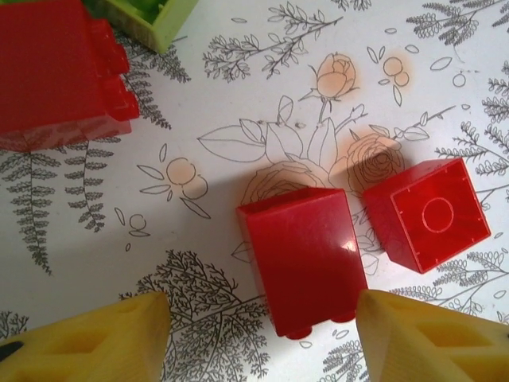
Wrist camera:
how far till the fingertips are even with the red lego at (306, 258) 6mm
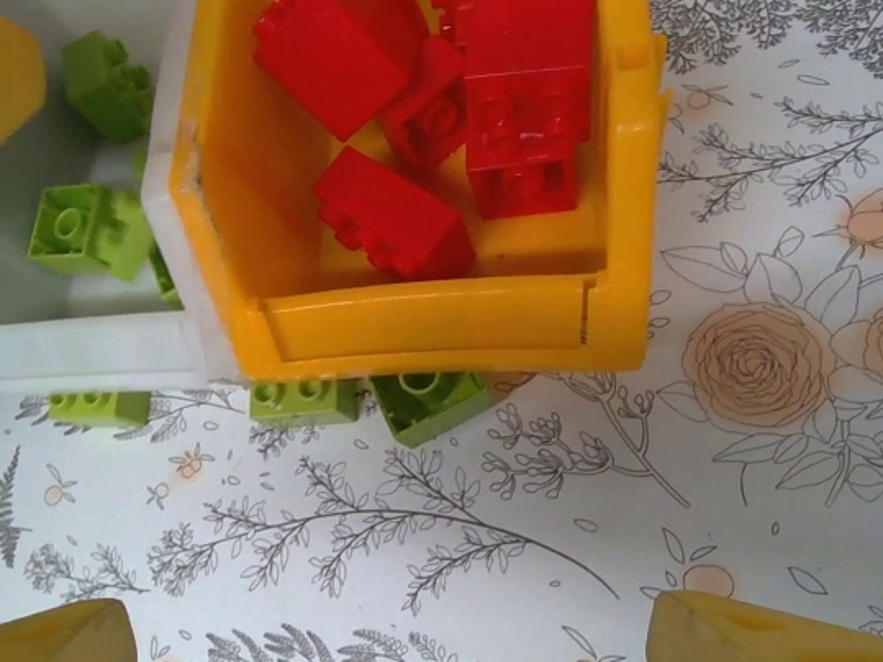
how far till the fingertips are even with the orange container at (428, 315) 100mm
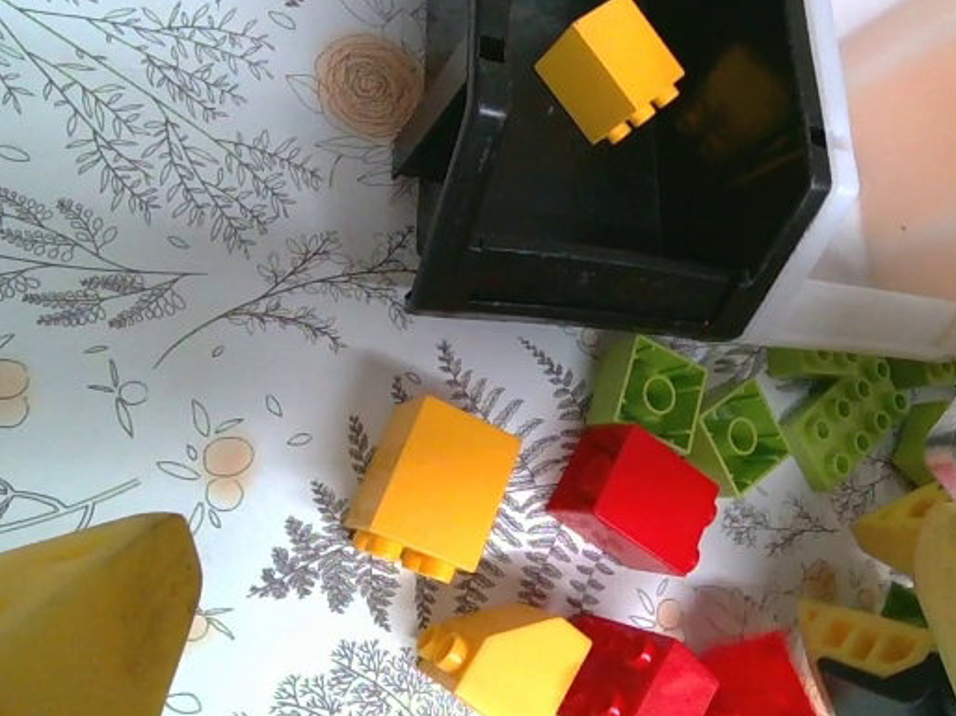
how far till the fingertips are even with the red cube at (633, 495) 100mm
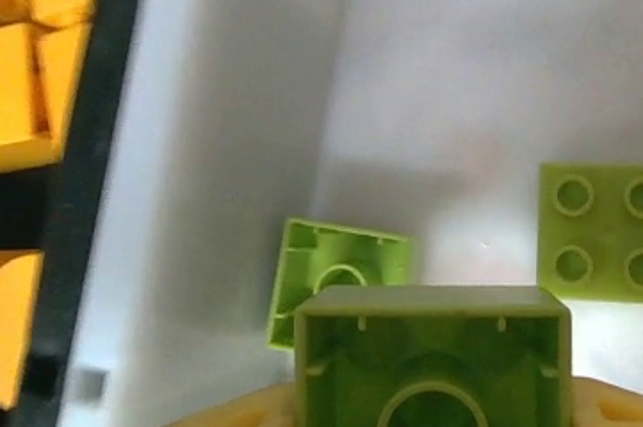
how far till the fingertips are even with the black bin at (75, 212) 37mm
